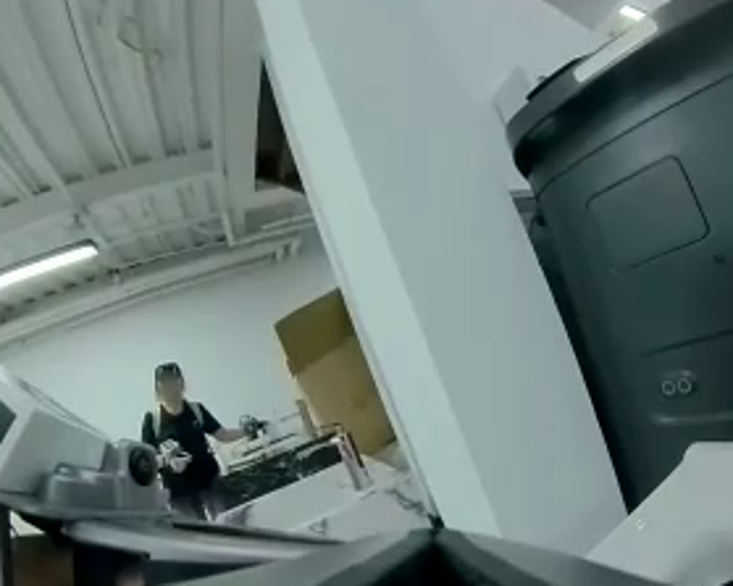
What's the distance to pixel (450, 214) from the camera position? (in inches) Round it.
About 23 inches.
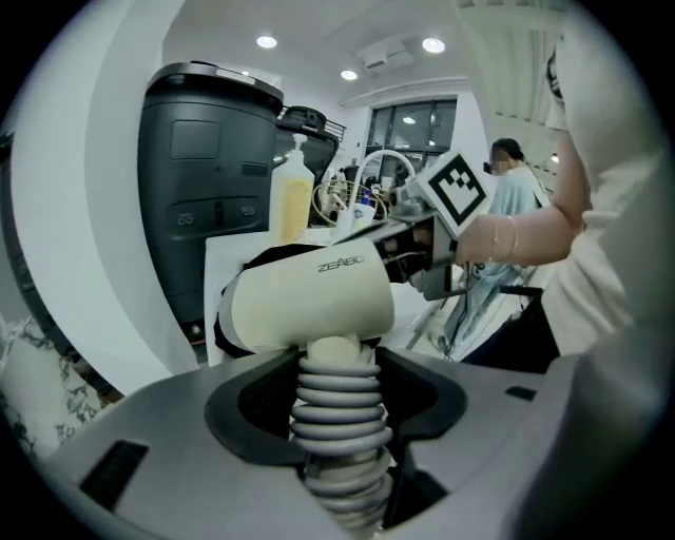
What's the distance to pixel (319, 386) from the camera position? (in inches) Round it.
About 3 inches.
